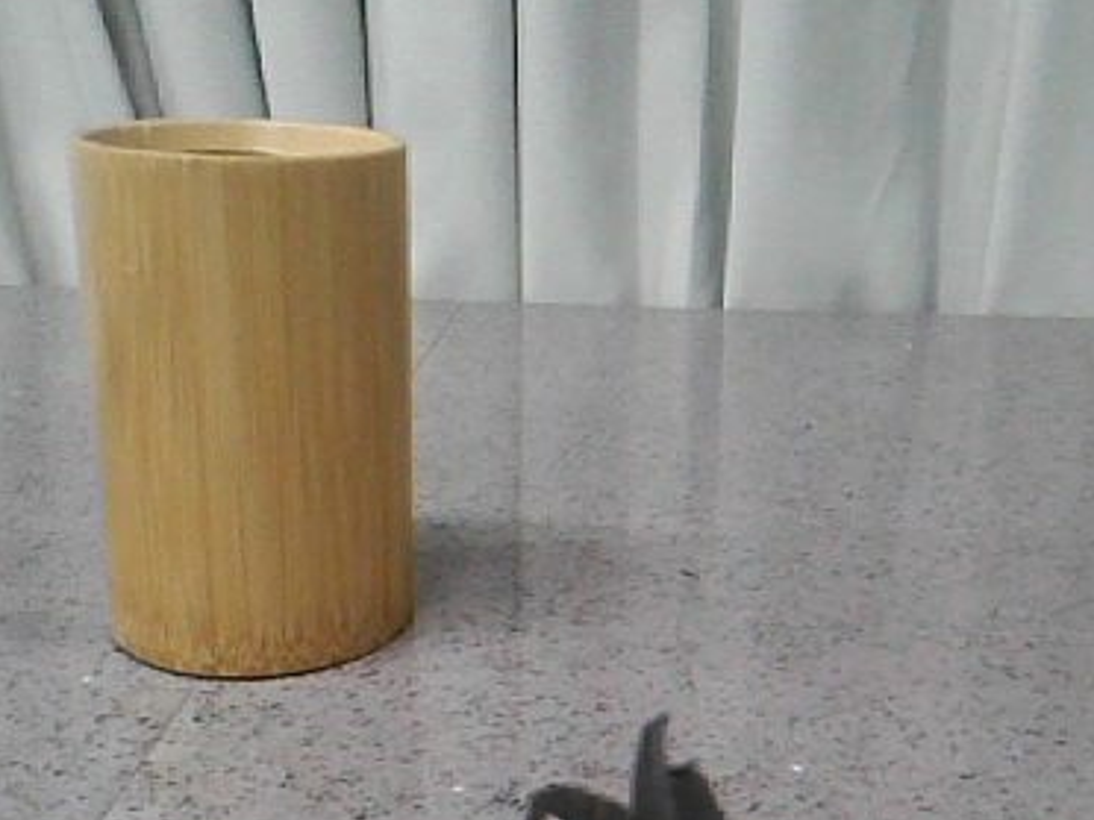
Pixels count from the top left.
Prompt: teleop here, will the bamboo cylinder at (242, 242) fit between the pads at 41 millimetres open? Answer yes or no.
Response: No.

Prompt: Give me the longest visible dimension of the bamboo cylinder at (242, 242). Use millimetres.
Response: The length of the bamboo cylinder at (242, 242) is about 150 millimetres.

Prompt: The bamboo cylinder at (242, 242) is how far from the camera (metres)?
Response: Relative to the camera, the bamboo cylinder at (242, 242) sits at a depth of 0.331 metres.

